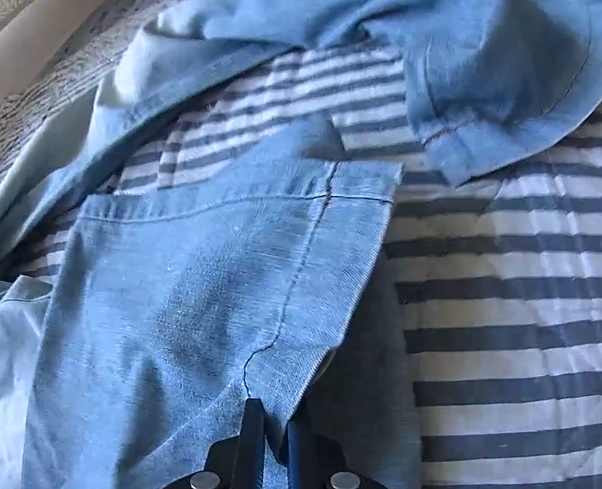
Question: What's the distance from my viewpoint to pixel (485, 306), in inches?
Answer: About 5.1 inches from the camera.

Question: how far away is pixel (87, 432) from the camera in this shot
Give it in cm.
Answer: Estimated at 15.3 centimeters.

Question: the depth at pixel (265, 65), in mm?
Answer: Pixel (265, 65) sits about 256 millimeters away.

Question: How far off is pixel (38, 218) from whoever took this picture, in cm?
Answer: Around 25.4 centimeters.

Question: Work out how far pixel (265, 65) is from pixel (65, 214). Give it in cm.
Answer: Just about 20.1 centimeters.

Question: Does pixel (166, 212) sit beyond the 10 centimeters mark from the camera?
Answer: yes

